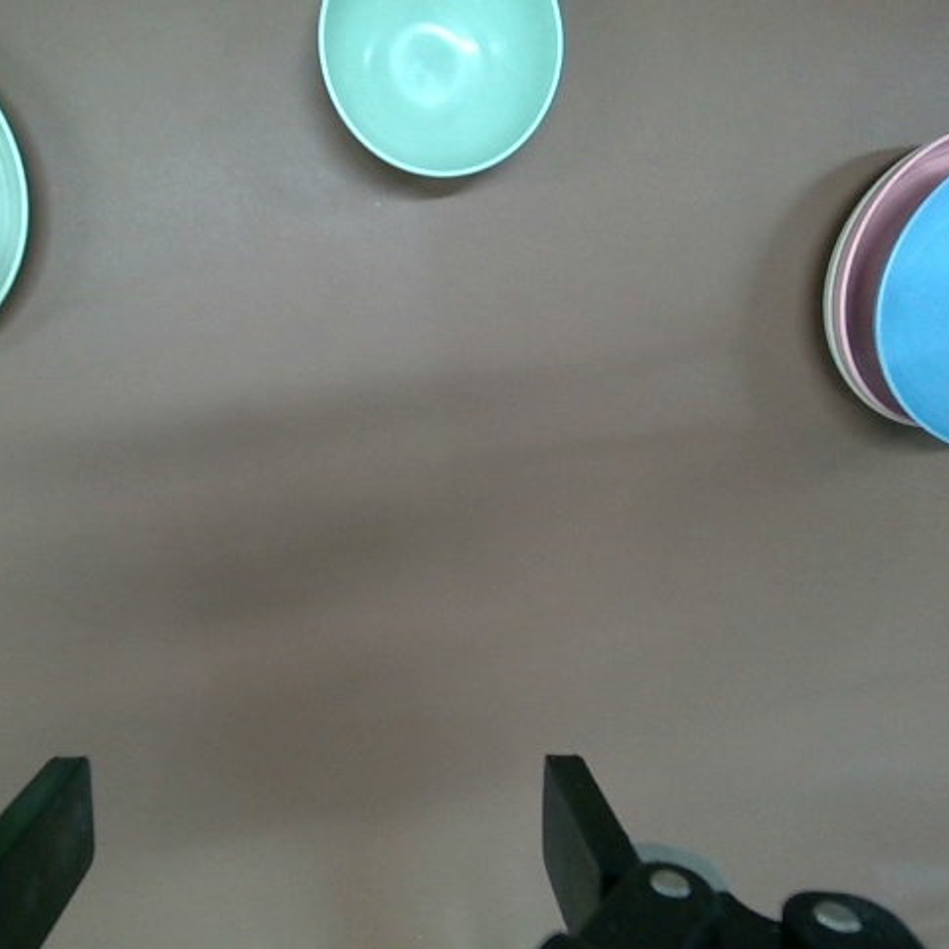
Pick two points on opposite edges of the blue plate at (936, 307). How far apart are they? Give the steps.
True size: about 15.5 cm
Edges: (935, 190), (935, 435)
Apparent size = 435 - 190 = 245 px
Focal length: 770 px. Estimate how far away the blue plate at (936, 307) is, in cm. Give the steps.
Distance = focal length * true size / apparent size = 770 * 15.5 / 245 = 48.7 cm
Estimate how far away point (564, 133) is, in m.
0.479
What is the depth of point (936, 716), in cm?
62.9
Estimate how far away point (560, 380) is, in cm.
51.8
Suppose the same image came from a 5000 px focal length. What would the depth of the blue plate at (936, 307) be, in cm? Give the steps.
Distance = focal length * true size / apparent size = 5000 * 15.5 / 245 = 316.3 cm
